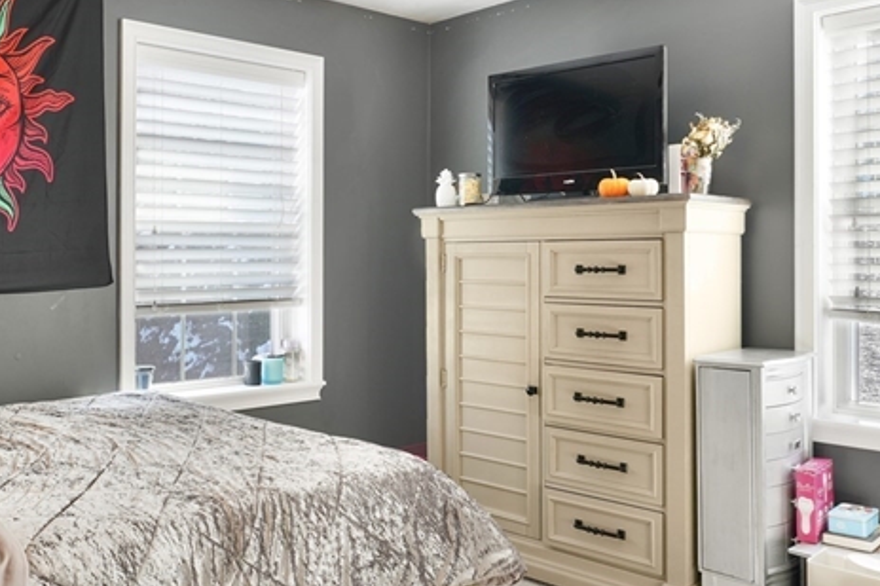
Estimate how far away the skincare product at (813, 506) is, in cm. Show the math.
Edge pixels: (812, 457), (814, 545)
Physical span ≈ 28.8 cm
Span in the image = √((814 − 812)² + (545 − 457)²) = 88 px
Focal length ≈ 860 px
Distance from the camera = focal length × physical span / span in the image = 860 × 28.8 / 88 = 281.5 cm
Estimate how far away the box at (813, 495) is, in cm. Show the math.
Edge pixels: (812, 457), (814, 544)
Physical span ≈ 28.8 cm
Span in the image = √((814 − 812)² + (544 − 457)²) = 87 px
Distance from the camera = focal length × physical span / span in the image = 860 × 28.8 / 87 = 284.7 cm
